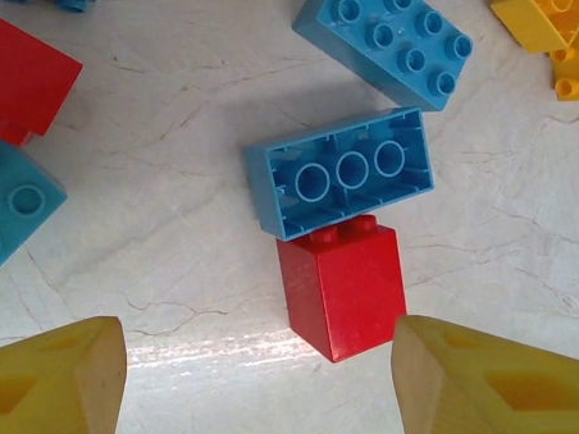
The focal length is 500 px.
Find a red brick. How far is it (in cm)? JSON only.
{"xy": [342, 287], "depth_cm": 16.4}
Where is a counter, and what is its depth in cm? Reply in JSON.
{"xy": [172, 101], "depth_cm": 17.3}
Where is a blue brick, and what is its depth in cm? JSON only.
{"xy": [338, 173], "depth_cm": 18.1}
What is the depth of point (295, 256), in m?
0.175
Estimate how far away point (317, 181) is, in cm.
17.4
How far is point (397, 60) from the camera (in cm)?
18.3
